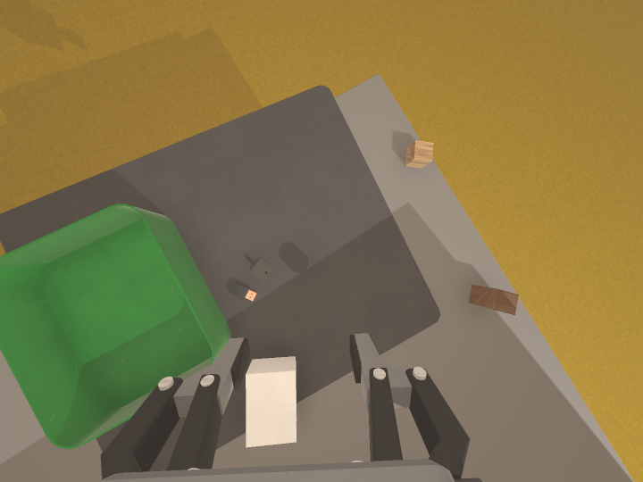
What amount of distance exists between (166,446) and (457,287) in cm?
47.9

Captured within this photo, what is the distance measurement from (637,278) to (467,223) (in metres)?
1.57

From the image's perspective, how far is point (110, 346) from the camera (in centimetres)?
30.6

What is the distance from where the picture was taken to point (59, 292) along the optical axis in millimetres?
304

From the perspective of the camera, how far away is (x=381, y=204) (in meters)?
0.36

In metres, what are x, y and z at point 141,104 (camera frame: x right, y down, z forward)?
(-0.750, -0.568, 0.949)

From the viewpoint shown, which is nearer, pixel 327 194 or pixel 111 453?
pixel 111 453

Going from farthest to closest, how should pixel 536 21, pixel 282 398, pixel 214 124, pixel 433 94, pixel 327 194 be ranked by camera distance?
pixel 536 21, pixel 433 94, pixel 214 124, pixel 327 194, pixel 282 398

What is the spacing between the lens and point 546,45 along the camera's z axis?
1167mm

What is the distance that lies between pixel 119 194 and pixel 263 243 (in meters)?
0.21

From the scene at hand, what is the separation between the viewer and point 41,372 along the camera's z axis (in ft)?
0.85

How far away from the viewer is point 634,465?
1.08m

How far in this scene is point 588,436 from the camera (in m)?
0.37

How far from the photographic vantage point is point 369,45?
1.07 metres

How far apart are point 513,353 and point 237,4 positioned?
5.096 feet

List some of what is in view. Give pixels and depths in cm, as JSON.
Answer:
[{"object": "block", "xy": [271, 402], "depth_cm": 28.7}, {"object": "cube", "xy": [419, 153], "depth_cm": 34.1}, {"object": "bin", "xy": [104, 319], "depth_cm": 30.7}, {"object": "USB stick", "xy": [242, 291], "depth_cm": 32.3}]

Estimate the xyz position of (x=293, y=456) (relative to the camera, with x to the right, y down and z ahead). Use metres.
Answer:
(-0.040, 0.309, 0.326)

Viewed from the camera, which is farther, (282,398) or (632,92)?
(632,92)
